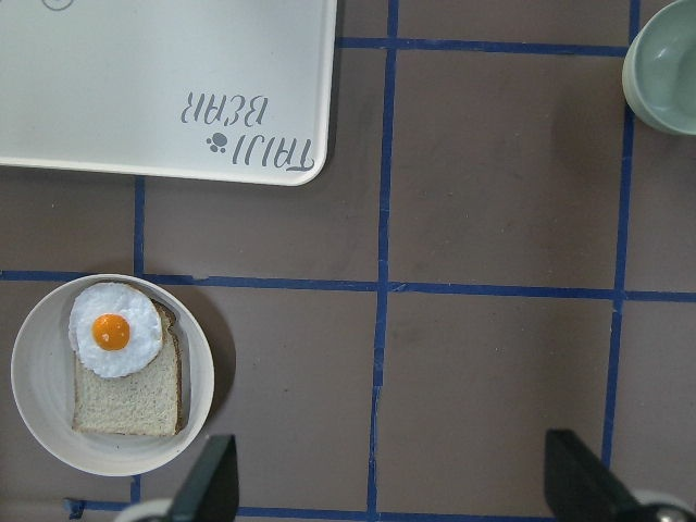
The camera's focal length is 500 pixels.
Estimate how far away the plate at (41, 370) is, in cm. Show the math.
True span ≈ 19.8 cm
Edges: (11, 375), (213, 375)
Span in the image = 213 − 11 = 202 px
Depth = focal length × true span ÷ span in the image = 500 × 19.8 ÷ 202 = 49.0 cm
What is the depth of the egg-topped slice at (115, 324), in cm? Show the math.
True span ≈ 9.1 cm
Edges: (115, 283), (115, 376)
Span in the image = 376 − 283 = 93 px
Depth = focal length × true span ÷ span in the image = 500 × 9.1 ÷ 93 = 48.9 cm
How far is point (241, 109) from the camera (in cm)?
49.6
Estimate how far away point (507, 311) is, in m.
0.511
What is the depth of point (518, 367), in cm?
51.4
